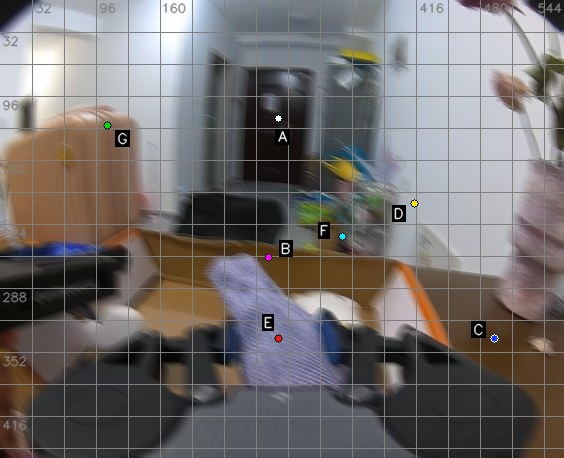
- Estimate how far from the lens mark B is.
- 28.6 cm
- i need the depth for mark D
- 134.7 cm
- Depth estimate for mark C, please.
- 24.1 cm
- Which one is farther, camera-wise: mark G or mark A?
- mark A
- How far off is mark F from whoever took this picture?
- 212.1 cm
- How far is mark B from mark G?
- 30.8 cm
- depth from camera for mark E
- 10.7 cm
